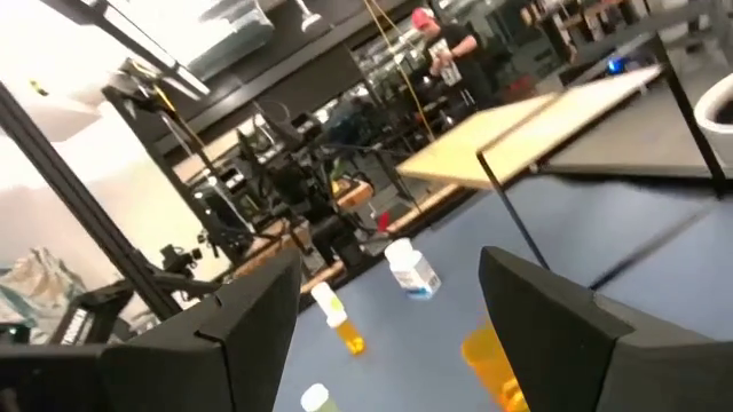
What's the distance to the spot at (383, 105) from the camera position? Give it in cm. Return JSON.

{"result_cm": 377.3}

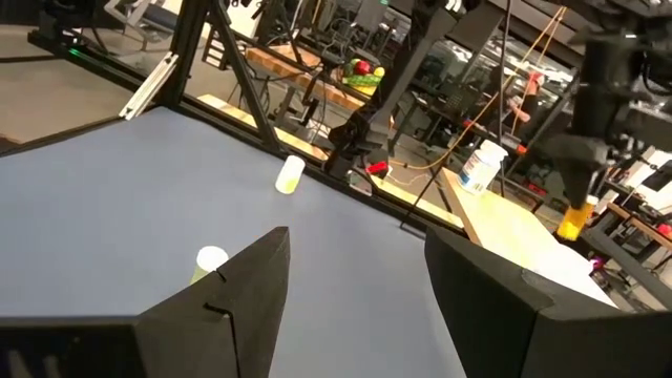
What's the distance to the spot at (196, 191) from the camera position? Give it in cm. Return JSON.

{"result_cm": 48.8}

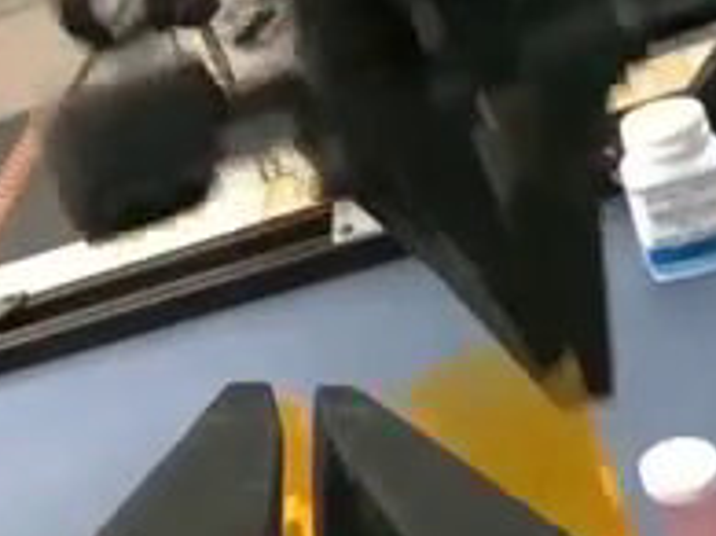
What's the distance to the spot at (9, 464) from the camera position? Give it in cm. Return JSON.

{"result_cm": 69.7}

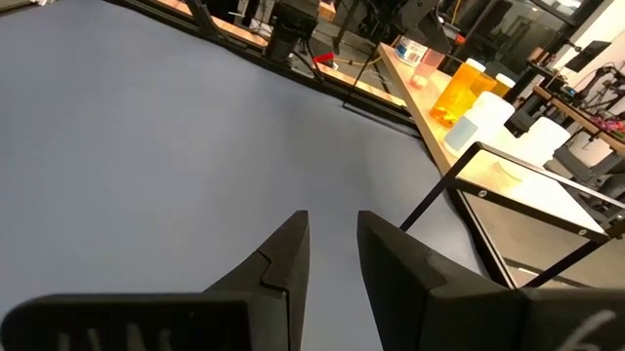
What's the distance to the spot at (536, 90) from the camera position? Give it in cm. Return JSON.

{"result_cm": 340.7}

